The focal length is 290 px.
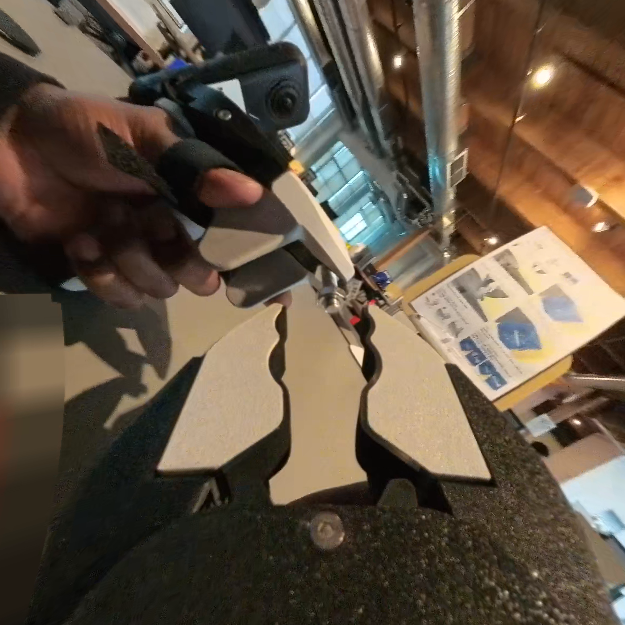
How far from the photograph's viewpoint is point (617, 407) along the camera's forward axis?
4603mm

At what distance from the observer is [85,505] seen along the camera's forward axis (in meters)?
0.06

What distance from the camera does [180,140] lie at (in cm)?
13.6

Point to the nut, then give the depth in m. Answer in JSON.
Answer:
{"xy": [330, 299], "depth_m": 0.141}

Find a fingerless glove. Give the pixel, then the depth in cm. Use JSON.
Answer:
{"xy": [186, 168], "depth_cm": 13.0}

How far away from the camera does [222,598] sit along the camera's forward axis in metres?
0.04

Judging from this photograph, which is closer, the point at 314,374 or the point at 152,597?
the point at 152,597

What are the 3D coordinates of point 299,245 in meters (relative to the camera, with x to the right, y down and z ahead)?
(-0.007, -0.037, 0.169)

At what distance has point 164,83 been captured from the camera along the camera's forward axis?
0.16 m

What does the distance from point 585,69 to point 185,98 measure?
403.9 centimetres

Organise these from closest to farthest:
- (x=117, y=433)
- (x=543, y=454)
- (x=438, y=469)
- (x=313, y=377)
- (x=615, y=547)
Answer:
(x=438, y=469), (x=117, y=433), (x=313, y=377), (x=615, y=547), (x=543, y=454)

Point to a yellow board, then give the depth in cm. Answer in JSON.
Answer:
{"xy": [518, 317], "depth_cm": 64.4}

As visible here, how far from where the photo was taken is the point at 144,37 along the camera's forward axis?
1.44 meters

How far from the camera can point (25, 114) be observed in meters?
0.14

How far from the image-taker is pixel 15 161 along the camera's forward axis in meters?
0.14

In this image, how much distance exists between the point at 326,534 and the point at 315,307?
581 mm

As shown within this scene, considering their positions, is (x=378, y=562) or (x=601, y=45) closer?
(x=378, y=562)

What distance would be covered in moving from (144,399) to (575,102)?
439.6cm

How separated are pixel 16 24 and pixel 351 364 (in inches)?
24.00

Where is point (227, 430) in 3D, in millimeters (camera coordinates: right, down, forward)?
(-20, 28, 69)
